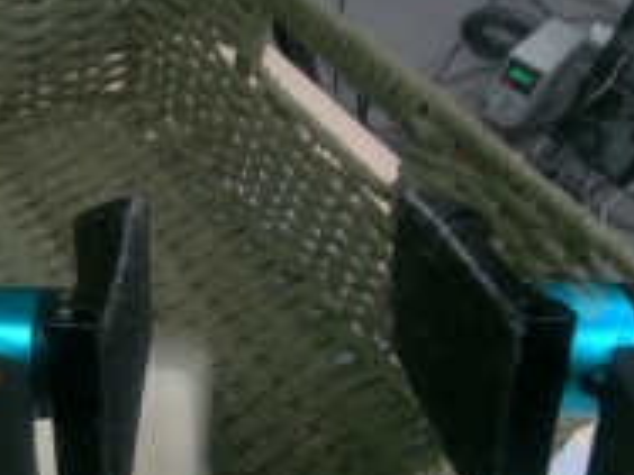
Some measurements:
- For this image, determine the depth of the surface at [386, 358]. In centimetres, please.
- 29.0 cm
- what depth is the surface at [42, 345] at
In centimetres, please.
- 7.7 cm
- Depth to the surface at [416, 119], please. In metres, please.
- 0.236 m
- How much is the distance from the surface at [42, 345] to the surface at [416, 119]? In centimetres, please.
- 17.7 cm
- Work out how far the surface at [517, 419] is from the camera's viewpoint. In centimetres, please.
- 8.2 cm
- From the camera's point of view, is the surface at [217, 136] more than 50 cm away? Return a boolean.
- False
